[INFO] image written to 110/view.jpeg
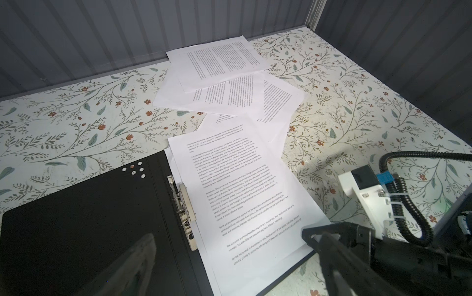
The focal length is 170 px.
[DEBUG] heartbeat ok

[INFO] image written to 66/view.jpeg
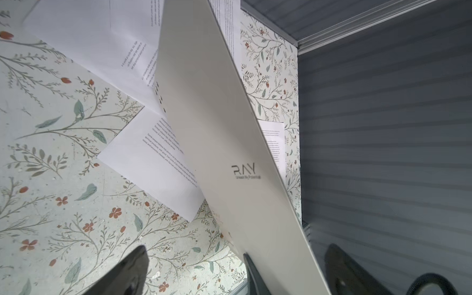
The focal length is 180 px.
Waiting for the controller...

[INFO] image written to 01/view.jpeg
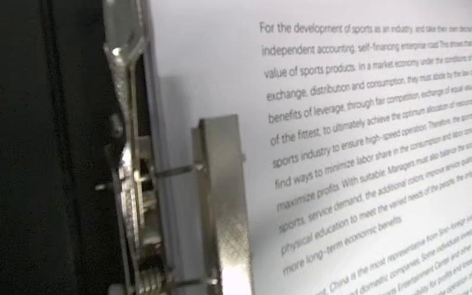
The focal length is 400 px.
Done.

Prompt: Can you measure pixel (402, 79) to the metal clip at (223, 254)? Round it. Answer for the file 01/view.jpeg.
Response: 10 centimetres

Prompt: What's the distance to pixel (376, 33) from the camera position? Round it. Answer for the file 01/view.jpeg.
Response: 14 centimetres

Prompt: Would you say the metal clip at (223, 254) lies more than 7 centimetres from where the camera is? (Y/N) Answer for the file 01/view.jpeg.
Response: Y

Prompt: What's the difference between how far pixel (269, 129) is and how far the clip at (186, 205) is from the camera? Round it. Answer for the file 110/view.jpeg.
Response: 13 centimetres

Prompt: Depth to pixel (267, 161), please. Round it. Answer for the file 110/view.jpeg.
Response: 37 centimetres

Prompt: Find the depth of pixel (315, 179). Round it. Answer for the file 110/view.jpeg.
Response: 36 centimetres

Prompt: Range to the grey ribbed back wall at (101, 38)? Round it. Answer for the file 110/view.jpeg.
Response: 45 centimetres

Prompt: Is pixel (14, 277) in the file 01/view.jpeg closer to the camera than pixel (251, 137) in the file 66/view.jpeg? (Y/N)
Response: Y

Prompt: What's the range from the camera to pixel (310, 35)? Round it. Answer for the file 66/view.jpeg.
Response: 73 centimetres

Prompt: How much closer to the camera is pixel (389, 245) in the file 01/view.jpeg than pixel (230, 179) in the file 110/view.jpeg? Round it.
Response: 20 centimetres

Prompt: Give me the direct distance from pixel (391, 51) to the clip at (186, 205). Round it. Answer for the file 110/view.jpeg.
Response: 79 centimetres

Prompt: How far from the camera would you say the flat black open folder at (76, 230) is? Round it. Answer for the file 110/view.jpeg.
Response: 28 centimetres

